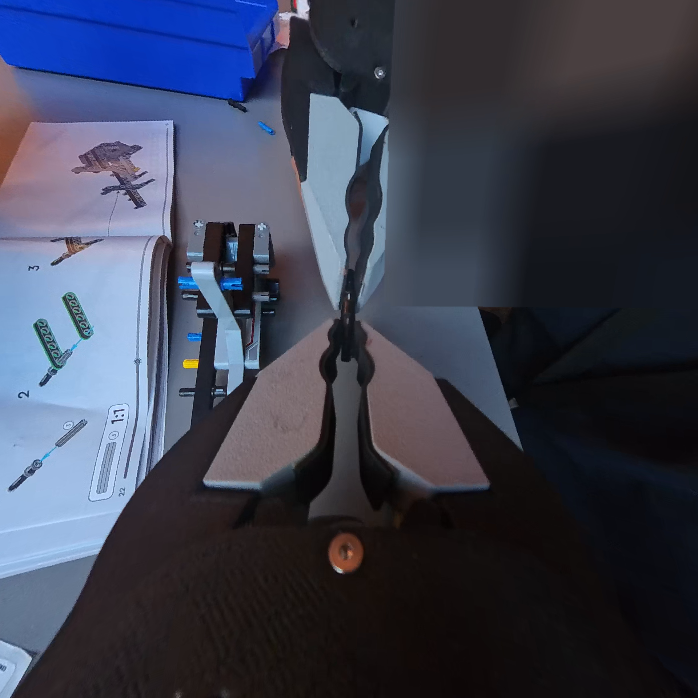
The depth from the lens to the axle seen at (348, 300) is 0.154 m.
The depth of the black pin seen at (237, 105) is 0.347 m.
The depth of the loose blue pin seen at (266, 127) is 0.330 m.
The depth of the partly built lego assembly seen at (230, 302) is 0.135 m.
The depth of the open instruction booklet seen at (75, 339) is 0.163 m.
